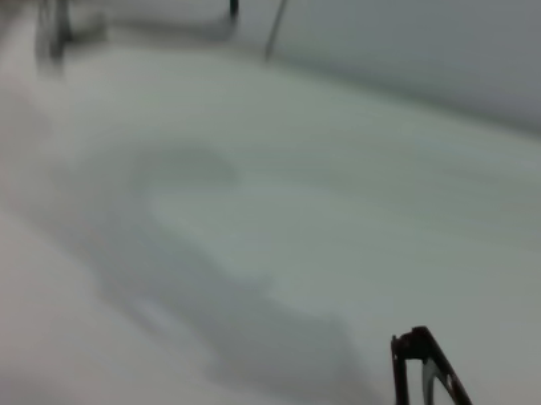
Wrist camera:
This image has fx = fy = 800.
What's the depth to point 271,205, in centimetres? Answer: 52.0 centimetres.
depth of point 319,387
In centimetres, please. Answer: 39.6 centimetres.
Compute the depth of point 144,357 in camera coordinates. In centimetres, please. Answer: 38.6 centimetres.
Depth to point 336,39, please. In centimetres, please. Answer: 73.7 centimetres.
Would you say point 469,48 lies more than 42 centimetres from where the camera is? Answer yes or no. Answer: Yes.
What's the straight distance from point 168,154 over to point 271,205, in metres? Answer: 0.084 metres.
